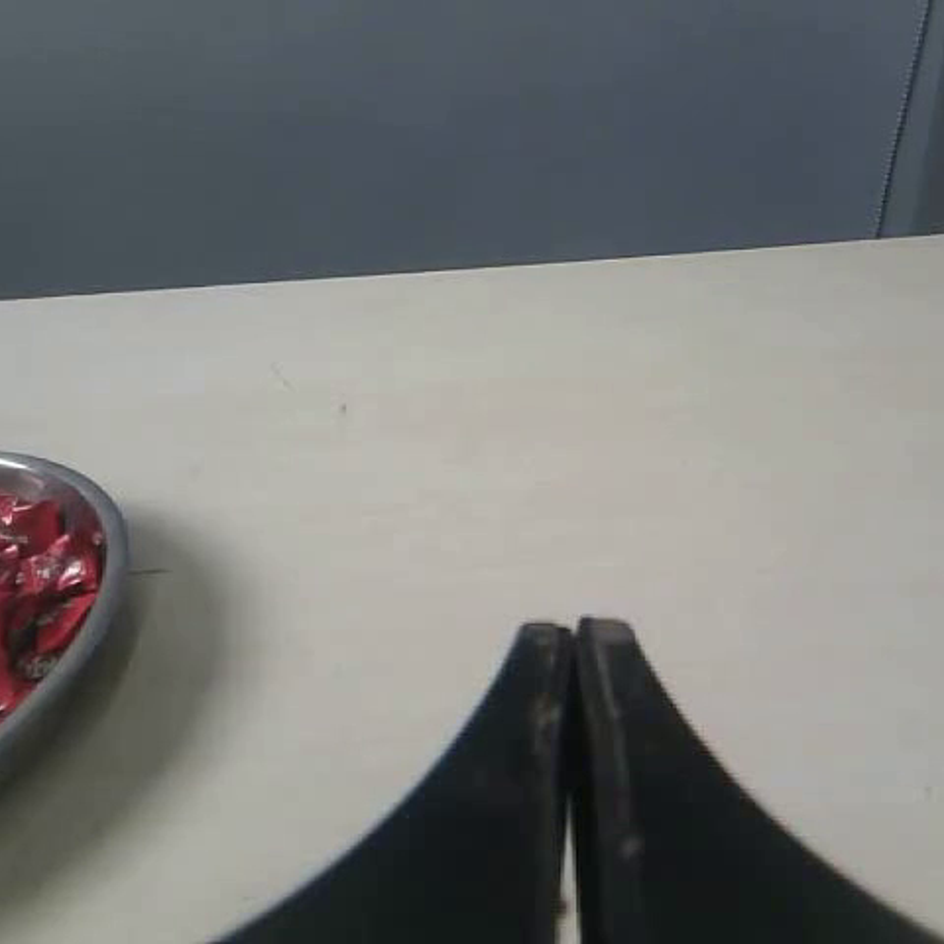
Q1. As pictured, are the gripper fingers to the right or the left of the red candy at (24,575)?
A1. right

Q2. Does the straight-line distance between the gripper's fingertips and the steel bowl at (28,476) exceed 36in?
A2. no

